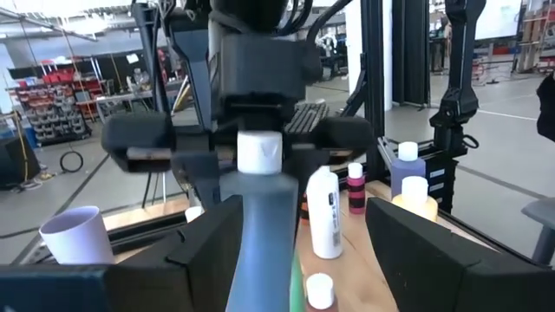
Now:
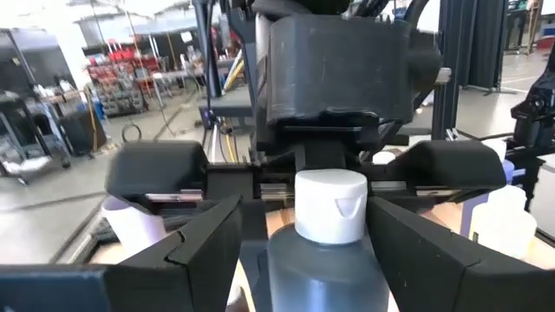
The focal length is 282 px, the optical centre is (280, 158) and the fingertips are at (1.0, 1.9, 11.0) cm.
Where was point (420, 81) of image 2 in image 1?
[309, 76]
